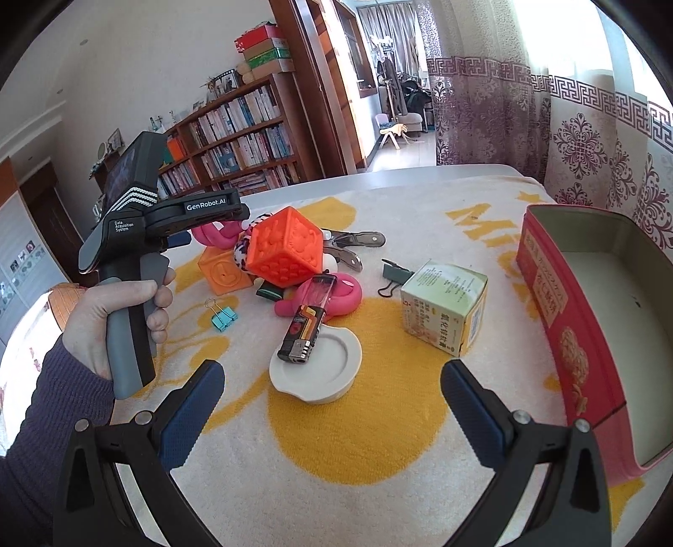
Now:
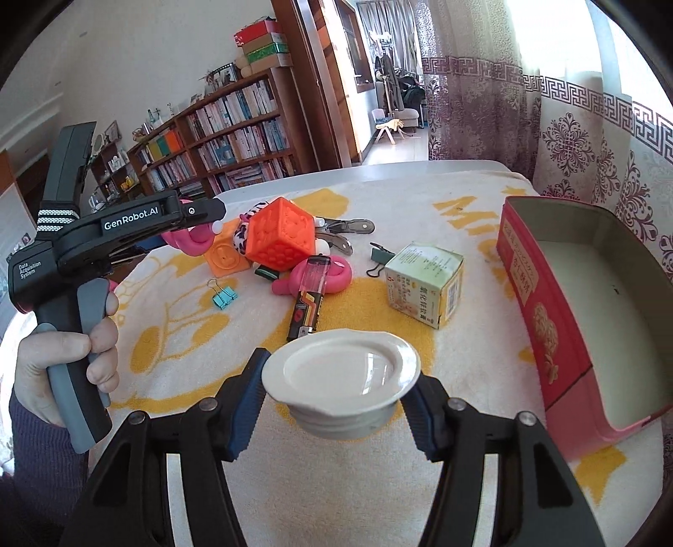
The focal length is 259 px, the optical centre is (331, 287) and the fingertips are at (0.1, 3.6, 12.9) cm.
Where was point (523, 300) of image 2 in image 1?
[549, 321]
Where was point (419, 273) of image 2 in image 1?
[439, 297]
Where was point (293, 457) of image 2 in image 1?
[300, 500]
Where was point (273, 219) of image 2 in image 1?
[279, 230]
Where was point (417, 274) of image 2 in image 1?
[438, 299]
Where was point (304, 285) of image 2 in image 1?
[307, 302]
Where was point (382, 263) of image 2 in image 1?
[395, 281]
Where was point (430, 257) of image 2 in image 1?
[451, 278]
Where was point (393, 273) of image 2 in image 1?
[410, 297]
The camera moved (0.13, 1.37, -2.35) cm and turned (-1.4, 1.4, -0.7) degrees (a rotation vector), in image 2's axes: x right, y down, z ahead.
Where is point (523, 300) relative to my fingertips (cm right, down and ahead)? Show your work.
Match in image 1: (549, 321)
Lens distortion: too large to triangulate
Depth by eye ≈ 17.5 cm
Right of the camera ≈ 16.4 cm
Down from the camera ≈ 1.1 cm
Offset = (right, down, depth) - fingertips = (16.4, 1.1, 17.5) - (0.1, 3.6, 12.9) = (16.3, -2.5, 4.6) cm
Between the fingers? no
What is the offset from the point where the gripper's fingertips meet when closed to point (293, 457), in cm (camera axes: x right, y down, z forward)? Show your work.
Match in image 1: (300, 500)
Lens distortion: too large to triangulate
Depth by eye ≈ 14.1 cm
Right of the camera ≈ -2.4 cm
Down from the camera ≈ 11.1 cm
Offset = (right, down, depth) - fingertips = (-2.4, 11.1, 14.1) - (0.1, 3.6, 12.9) = (-2.5, 7.5, 1.2) cm
Between the fingers? no
